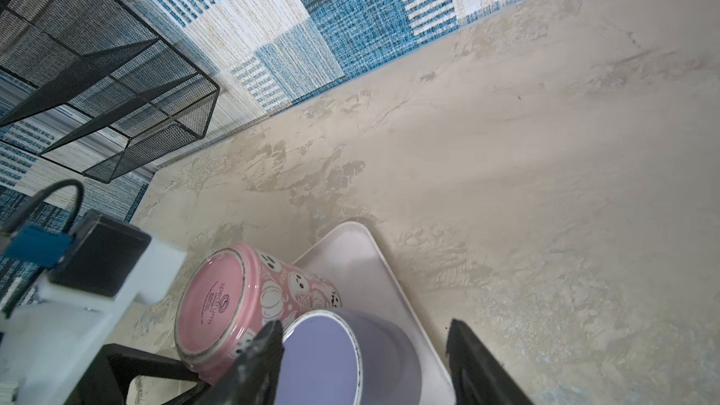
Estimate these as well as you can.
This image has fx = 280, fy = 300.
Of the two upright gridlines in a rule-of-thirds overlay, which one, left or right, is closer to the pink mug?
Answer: left
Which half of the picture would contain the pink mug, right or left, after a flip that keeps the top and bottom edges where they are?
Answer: right
